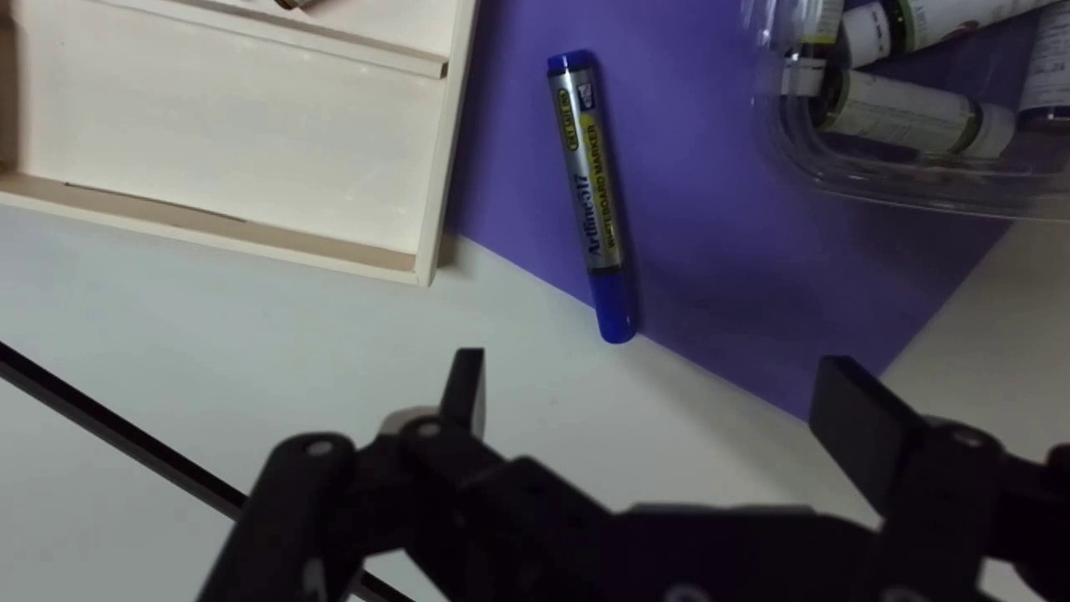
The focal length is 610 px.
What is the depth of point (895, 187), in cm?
24.9
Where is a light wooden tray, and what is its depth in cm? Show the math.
Position in the image: (251, 133)
Edge pixels: (19, 71), (452, 143)
Apparent size = √((452 - 19)² + (143 - 71)²) = 439 px
True size ≈ 18.7 cm
Distance from the camera = focal length × true size / apparent size = 610 × 18.7 / 439 = 26.0 cm
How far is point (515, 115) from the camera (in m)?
0.264
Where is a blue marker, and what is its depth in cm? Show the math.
Position in the image: (593, 192)
Edge pixels: (568, 52), (624, 341)
Apparent size = √((624 - 568)² + (341 - 52)²) = 294 px
True size ≈ 12.7 cm
Distance from the camera = focal length × true size / apparent size = 610 × 12.7 / 294 = 26.4 cm
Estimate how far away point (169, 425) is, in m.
0.322
